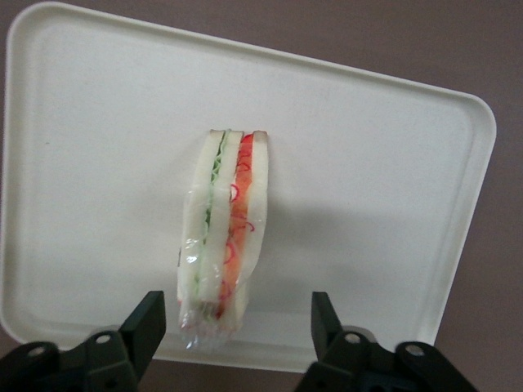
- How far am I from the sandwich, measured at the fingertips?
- 4.6 cm
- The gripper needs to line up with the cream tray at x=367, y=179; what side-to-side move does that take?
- 10.0 cm right
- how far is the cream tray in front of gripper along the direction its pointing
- 11.3 cm
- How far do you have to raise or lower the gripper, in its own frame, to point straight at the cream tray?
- 5.2 cm up
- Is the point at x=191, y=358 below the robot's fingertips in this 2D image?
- yes
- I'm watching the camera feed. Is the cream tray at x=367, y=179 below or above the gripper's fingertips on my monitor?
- above
